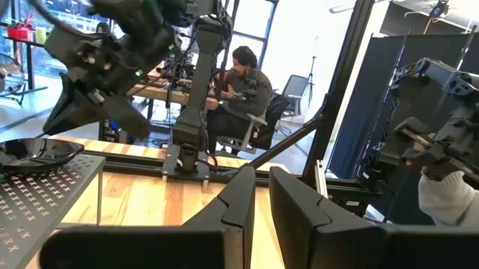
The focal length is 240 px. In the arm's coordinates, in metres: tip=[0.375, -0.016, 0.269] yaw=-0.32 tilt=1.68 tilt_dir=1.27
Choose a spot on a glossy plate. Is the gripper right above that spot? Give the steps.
Glossy plate: at (31, 155)
Going straight down, the gripper lands: below the picture
Offset right in the picture ≈ -0.271 m
Offset up in the picture ≈ 0.191 m
Picture right, in the arm's axes = (cos(yaw), sin(yaw)) = (cos(-0.32), sin(-0.32)) = (0.949, -0.315)
Picture up, in the arm's axes = (-sin(yaw), cos(yaw)) = (0.315, 0.949)
Move = offset right * picture right + offset up * picture up = -0.271 * (0.949, -0.315) + 0.191 * (0.315, 0.949) = (-0.197, 0.267) m
Goal = tip + move = (0.375, -0.016) + (-0.197, 0.267) = (0.178, 0.251) m
Distance to move = sqrt((-0.197)^2 + 0.267^2) = 0.332 m
Lined up (within 0.02 m)? 0.332 >= 0.02, so no
